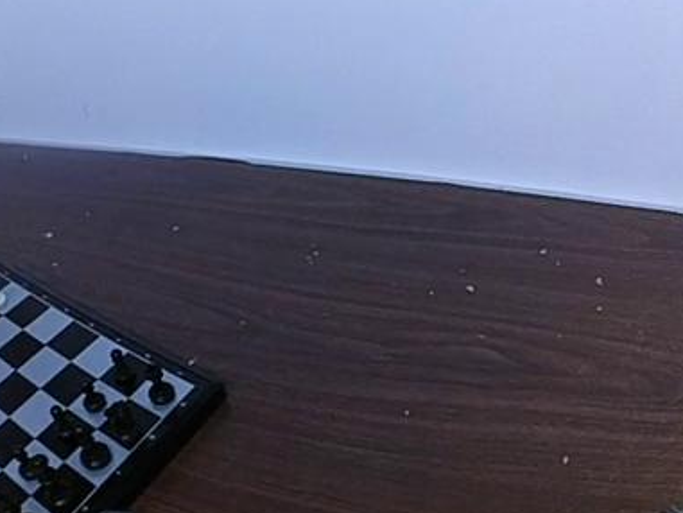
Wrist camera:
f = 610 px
From the viewpoint of this photo, the spot at (x=45, y=198) is 62.5 cm away.
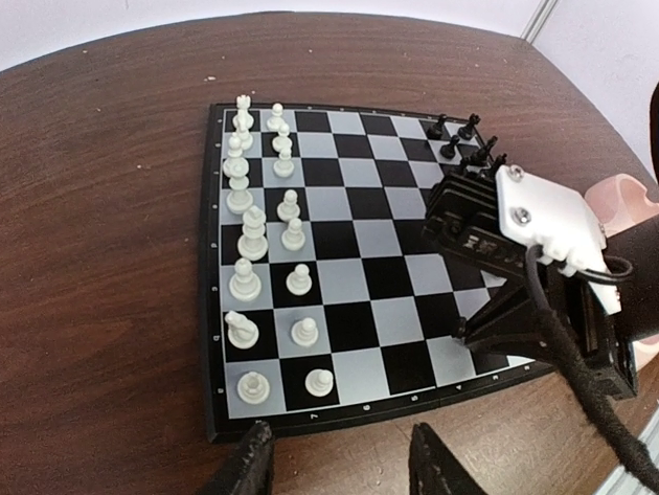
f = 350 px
From the viewpoint of this photo, the spot at (x=615, y=152) is 47.8 cm away.
